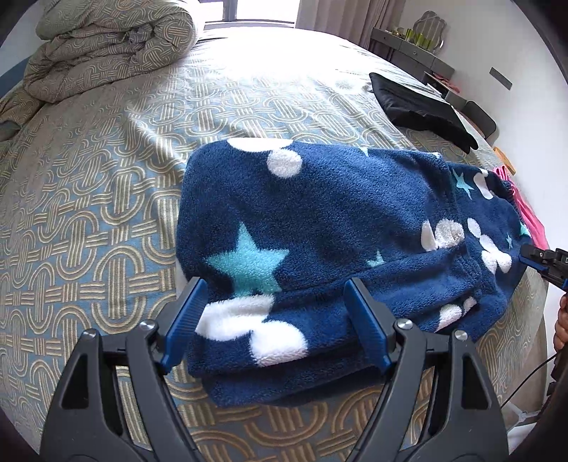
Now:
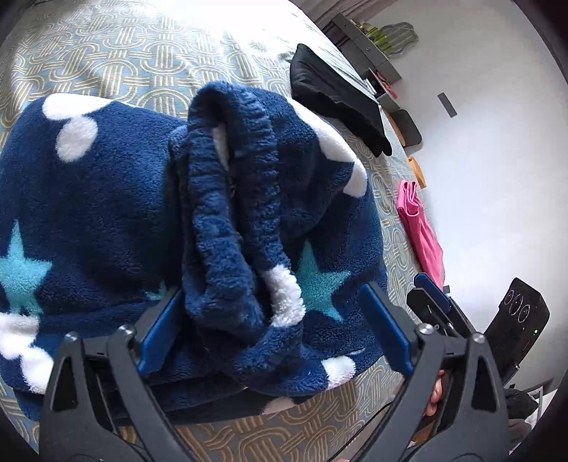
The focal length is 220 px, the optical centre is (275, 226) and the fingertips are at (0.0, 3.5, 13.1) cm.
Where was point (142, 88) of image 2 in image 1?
[285, 135]
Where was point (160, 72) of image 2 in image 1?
[291, 121]
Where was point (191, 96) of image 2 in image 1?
[327, 136]
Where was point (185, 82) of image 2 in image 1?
[315, 126]
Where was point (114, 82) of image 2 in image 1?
[260, 132]
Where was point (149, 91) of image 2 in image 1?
[292, 136]
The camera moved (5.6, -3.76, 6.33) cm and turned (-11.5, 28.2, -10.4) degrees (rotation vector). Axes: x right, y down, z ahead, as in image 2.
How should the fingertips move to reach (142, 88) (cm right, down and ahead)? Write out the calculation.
In image 1: (285, 135)
Lens distortion: too large to triangulate
Estimated depth: about 16.4 cm
Right of the camera: about -13.8 cm
Down from the camera: about -14.4 cm
Offset = (right, down, depth) - fingertips = (-13.8, -14.4, 16.4) - (0.0, 3.5, 13.1) = (-13.8, -17.9, 3.3) cm
If I closed now, would that point be between the fingertips? no
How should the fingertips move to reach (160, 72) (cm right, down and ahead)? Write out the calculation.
In image 1: (291, 121)
Lens distortion: too large to triangulate
Estimated depth: about 18.1 cm
Right of the camera: about -13.2 cm
Down from the camera: about -17.8 cm
Offset = (right, down, depth) - fingertips = (-13.2, -17.8, 18.1) - (0.0, 3.5, 13.1) = (-13.2, -21.3, 5.0) cm
If I closed now, would that point be between the fingertips? no
